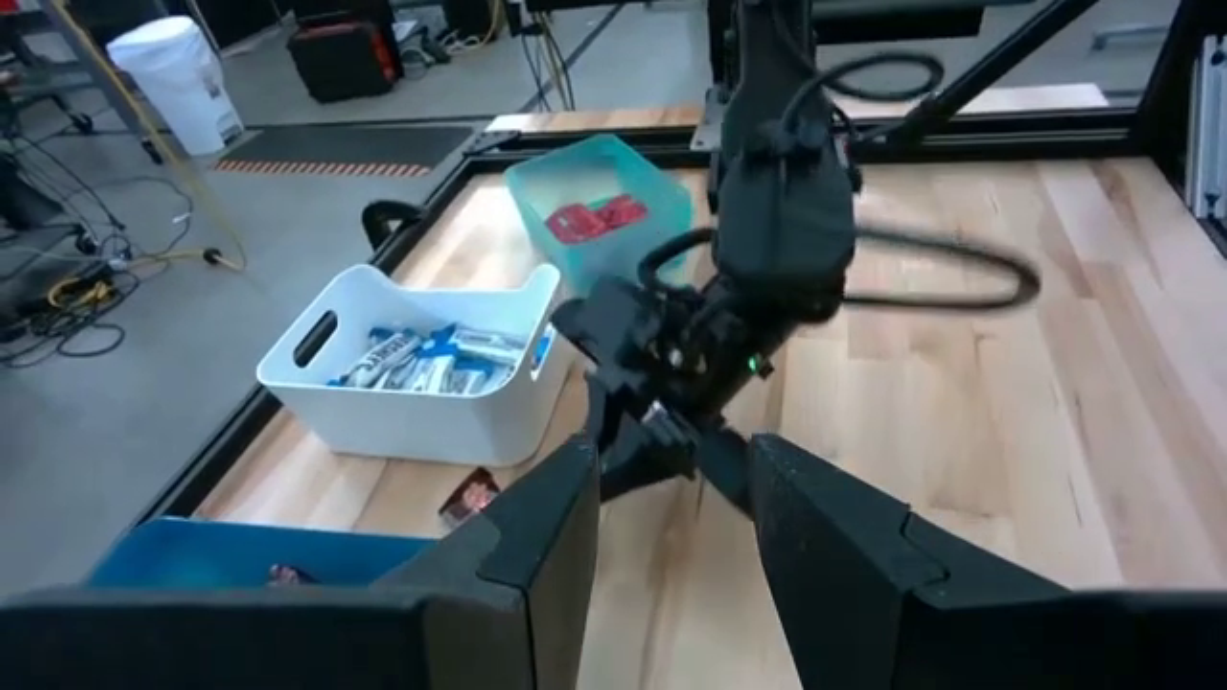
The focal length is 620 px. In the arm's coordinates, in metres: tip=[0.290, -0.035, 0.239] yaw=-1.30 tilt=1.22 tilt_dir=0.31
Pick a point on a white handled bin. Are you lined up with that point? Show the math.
White handled bin: at (466, 430)
Going straight down, the gripper lands: below the image
Offset right in the image ≈ -0.132 m
Offset up in the image ≈ 0.202 m
Image right, in the arm's axes = (cos(yaw), sin(yaw)) = (cos(-1.30), sin(-1.30)) = (0.267, -0.964)
Image up, in the arm's axes = (-sin(yaw), cos(yaw)) = (0.964, 0.267)
Move = offset right * image right + offset up * image up = -0.132 * (0.267, -0.964) + 0.202 * (0.964, 0.267) = (0.159, 0.181) m
New position = tip + move = (0.290, -0.035) + (0.159, 0.181) = (0.449, 0.146) m
Length of the move = sqrt(0.159^2 + 0.181^2) = 0.241 m
Lined up (within 0.02 m)? 0.241 >= 0.02, so no
